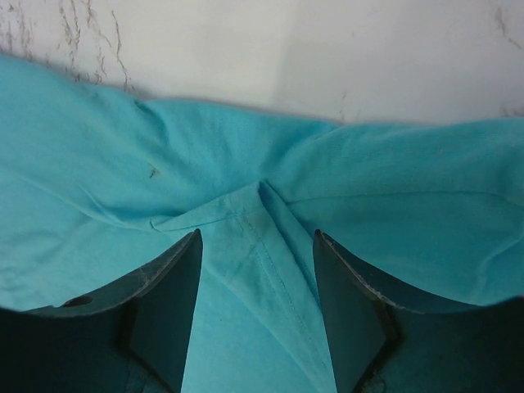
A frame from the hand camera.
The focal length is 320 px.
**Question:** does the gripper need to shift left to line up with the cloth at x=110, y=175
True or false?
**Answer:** True.

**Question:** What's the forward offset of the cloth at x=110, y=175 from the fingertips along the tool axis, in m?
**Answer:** Roughly 0.073 m ahead of the tips.

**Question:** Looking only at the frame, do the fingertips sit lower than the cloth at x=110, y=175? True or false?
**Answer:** True.

